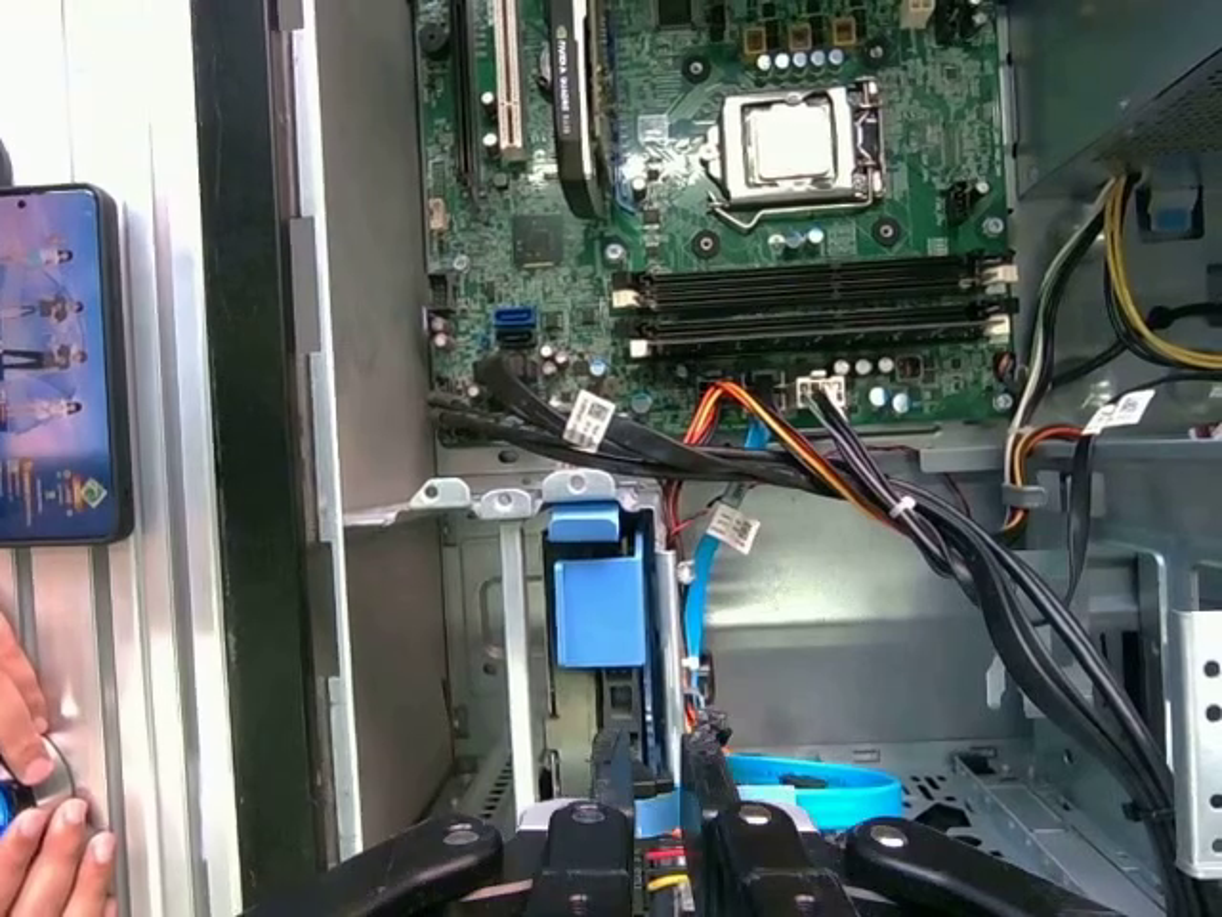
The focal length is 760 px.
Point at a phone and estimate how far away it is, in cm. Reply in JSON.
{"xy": [58, 365], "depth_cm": 34.7}
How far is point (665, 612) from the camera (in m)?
0.19
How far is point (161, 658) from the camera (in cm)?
36.0
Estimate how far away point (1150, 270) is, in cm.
31.7
